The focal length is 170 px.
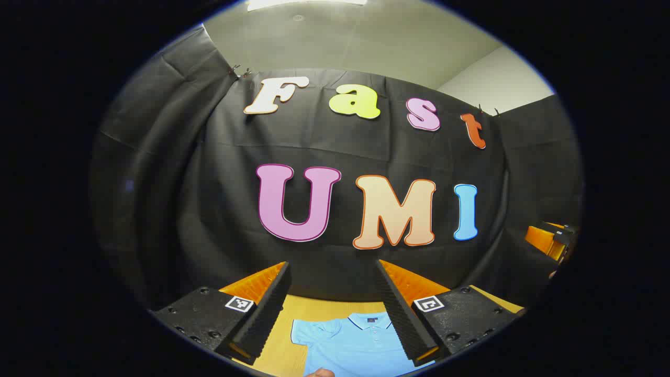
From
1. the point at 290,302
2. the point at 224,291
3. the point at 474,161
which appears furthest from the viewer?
the point at 474,161

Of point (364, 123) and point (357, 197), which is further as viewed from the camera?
point (364, 123)

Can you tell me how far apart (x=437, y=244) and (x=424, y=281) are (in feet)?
1.92

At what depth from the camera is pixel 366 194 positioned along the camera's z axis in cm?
55.8

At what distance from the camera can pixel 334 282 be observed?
542mm

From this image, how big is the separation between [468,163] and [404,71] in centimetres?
189.3

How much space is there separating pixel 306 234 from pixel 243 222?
24.8 centimetres

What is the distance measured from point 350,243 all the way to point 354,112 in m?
0.60

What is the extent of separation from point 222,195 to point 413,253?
0.78 meters

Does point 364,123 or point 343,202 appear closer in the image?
point 343,202

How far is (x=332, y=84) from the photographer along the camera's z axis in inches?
27.23

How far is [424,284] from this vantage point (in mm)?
91

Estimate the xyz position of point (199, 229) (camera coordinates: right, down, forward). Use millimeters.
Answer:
(-592, 192, 536)

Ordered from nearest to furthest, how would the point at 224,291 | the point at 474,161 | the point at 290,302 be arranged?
the point at 224,291, the point at 290,302, the point at 474,161

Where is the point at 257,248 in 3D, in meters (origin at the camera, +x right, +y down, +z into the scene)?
(-0.290, 0.247, 0.545)

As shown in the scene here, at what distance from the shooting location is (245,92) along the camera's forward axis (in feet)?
2.22

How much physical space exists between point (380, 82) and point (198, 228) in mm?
1202

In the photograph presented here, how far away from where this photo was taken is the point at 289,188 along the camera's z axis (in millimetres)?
566

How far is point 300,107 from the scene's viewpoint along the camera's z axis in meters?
0.65

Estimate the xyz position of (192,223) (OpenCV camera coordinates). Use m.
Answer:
(-0.633, 0.167, 0.534)

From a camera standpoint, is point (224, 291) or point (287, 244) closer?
point (224, 291)

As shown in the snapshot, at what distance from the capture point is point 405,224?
545mm

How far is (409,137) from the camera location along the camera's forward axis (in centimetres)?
61.6
